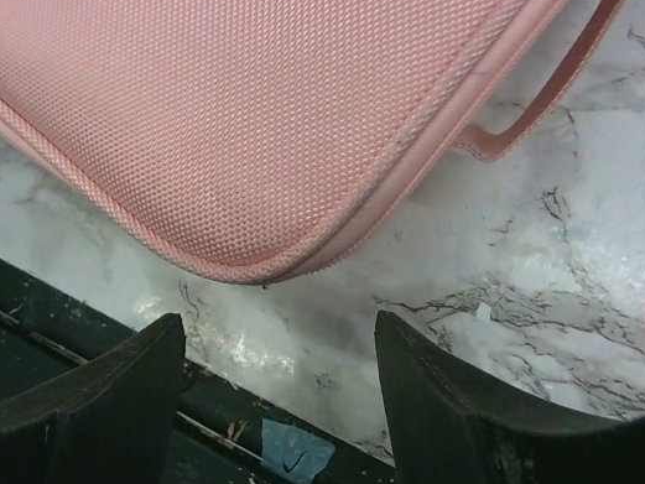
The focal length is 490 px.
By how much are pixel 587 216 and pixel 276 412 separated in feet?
0.501

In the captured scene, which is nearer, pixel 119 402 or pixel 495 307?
pixel 119 402

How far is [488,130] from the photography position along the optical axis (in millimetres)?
205

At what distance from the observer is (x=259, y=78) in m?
0.115

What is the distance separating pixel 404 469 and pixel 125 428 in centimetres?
6.5

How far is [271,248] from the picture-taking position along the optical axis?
113mm

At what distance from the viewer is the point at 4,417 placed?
7.1cm

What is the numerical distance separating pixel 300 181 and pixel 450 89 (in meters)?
0.038

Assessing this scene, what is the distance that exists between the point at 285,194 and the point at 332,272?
10.4 cm

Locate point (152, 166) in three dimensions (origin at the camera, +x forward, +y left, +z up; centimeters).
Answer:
(11.9, 4.2, 1.9)

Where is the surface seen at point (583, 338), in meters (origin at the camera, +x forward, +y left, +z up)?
(0.188, -0.100, -0.037)

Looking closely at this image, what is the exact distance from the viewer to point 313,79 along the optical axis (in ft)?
0.366

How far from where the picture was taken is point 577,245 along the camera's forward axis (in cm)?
19.3

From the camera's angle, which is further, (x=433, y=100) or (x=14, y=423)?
(x=433, y=100)

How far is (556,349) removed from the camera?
18.9 centimetres

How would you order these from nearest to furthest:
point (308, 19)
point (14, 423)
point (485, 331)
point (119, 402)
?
point (14, 423) → point (119, 402) → point (308, 19) → point (485, 331)

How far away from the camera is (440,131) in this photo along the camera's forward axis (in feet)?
0.356

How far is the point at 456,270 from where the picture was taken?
20.1 centimetres

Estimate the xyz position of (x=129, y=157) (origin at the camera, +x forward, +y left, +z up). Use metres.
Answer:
(0.121, 0.049, 0.021)

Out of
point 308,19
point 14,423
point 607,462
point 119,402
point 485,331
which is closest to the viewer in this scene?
point 607,462

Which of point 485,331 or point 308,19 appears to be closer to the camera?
point 308,19

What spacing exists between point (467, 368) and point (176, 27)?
0.106 metres

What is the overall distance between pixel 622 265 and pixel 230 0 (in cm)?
16.7
